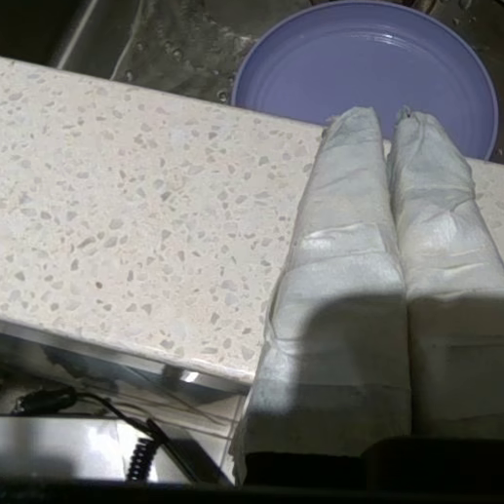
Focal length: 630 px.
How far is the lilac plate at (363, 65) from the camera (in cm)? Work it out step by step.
Actual size ≈ 19.1 cm
Endpoints: (256, 42), (495, 94)
Size in the image = √((495 - 256)² + (94 - 42)²) = 245 px
Depth = focal length × actual size / size in the image = 630 × 19.1 / 245 = 49.1 cm
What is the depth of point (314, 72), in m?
0.508
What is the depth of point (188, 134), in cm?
23.7
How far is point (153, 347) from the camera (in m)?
0.204
